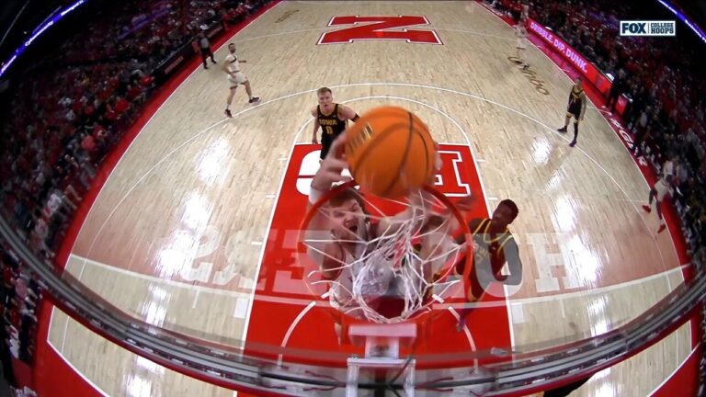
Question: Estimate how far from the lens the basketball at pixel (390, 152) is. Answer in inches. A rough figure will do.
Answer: 42 inches

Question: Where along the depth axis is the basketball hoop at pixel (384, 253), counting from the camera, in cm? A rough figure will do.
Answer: 143 centimeters

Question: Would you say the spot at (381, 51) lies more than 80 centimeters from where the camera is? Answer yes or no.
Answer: yes

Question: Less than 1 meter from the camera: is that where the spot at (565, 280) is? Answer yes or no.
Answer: no

